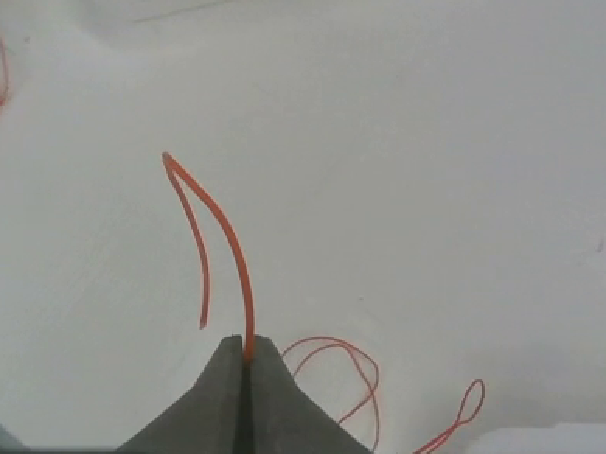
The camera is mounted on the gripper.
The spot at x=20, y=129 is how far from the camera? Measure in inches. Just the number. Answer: 21.1
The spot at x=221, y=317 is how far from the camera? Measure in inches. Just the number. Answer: 19.7
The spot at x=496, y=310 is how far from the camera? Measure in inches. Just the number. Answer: 20.4
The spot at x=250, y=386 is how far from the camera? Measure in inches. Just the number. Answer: 4.3
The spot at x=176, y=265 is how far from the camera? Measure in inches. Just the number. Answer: 20.1
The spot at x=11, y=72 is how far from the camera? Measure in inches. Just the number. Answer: 21.7
